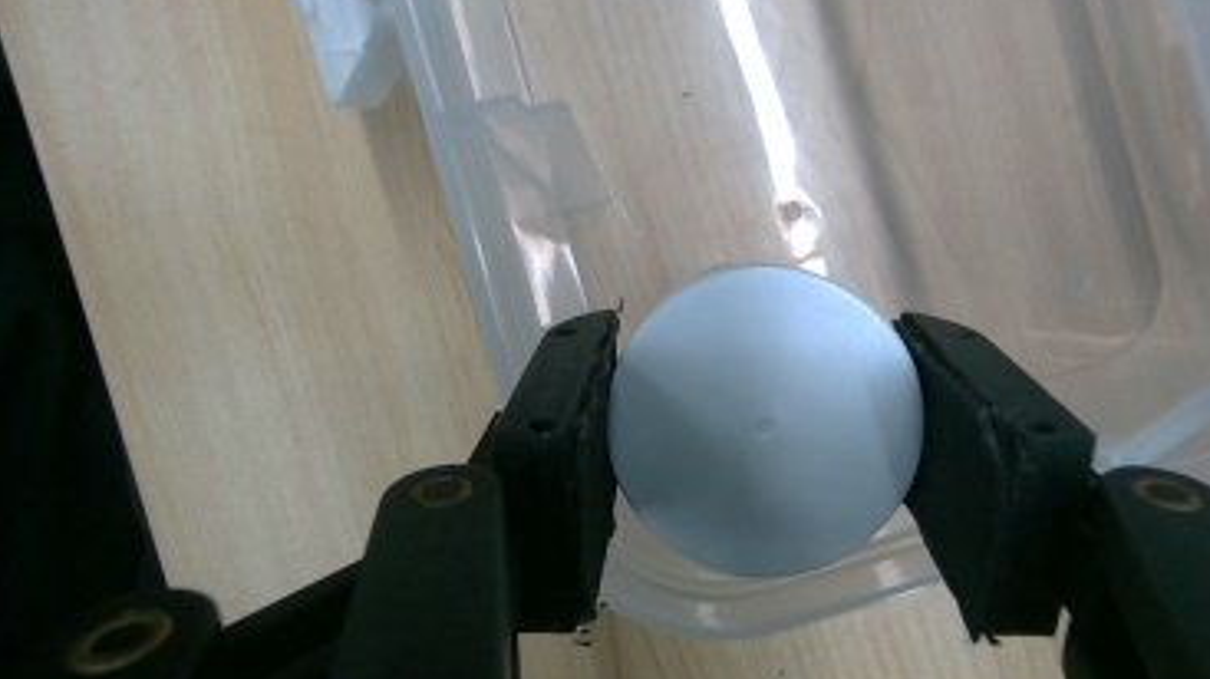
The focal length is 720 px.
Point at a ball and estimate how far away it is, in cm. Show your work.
Position in the image: (763, 420)
Endpoints: (766, 268), (766, 578)
Span in the image = 578 - 268 = 310 px
Actual span ≈ 3.7 cm
Distance = focal length * actual span / span in the image = 720 * 3.7 / 310 = 8.6 cm
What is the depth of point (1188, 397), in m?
0.225
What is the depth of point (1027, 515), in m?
0.070
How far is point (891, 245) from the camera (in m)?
0.223
